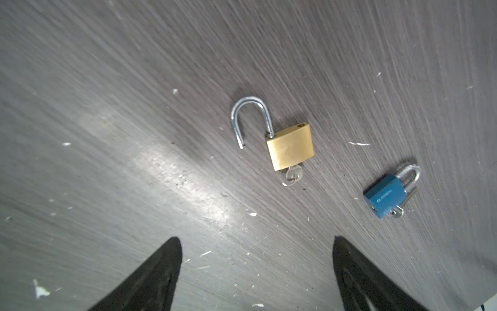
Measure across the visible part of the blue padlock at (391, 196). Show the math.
Actual size ≈ 6.4 cm
Endpoints: (374, 212), (420, 173)
Size in pixels = √((420 - 374)² + (212 - 173)²) = 60 px
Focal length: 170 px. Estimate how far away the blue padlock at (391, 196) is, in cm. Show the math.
Depth = focal length × actual size / size in pixels = 170 × 6.4 / 60 = 18.1 cm
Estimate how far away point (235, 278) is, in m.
0.188
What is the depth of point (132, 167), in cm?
12.2
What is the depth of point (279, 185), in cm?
15.8
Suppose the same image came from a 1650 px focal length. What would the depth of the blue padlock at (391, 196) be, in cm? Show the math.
Depth = focal length × actual size / size in pixels = 1650 × 6.4 / 60 = 176.0 cm
